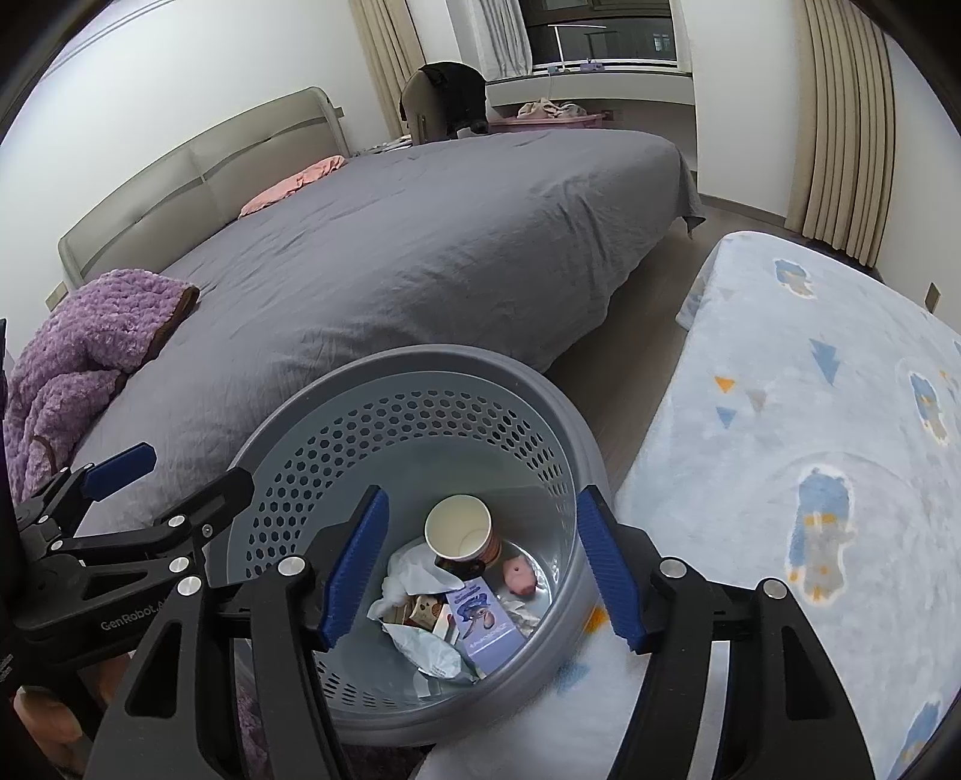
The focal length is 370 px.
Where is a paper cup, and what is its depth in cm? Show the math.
Position in the image: (460, 527)
Edges: (459, 561), (467, 495)
Span in pixels = √((467 − 459)² + (561 − 495)²) = 66 px
True span ≈ 7.0 cm
Distance = focal length × true span / span in pixels = 370 × 7.0 / 66 = 39.2 cm
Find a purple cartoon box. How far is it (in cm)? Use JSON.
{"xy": [487, 623], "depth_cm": 26.1}
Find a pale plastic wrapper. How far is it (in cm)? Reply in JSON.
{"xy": [429, 654], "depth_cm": 29.7}
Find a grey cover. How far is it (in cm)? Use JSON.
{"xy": [450, 239], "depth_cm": 42.4}
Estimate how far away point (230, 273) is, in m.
0.61
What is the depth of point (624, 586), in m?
0.07
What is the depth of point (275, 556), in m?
0.25
